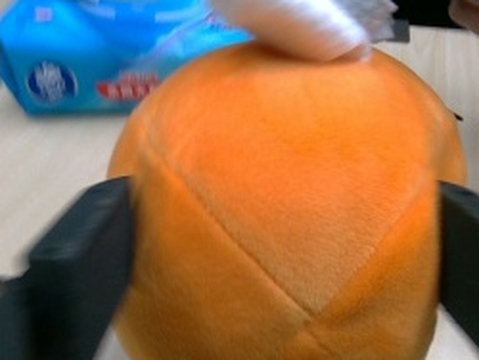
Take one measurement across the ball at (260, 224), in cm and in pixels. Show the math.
Actual span ≈ 6.1 cm
Edge pixels: (138, 224), (437, 224)
Span in pixels = 437 - 138 = 299 px
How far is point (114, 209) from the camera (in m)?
0.078
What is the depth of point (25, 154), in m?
0.281
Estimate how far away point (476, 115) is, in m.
0.293
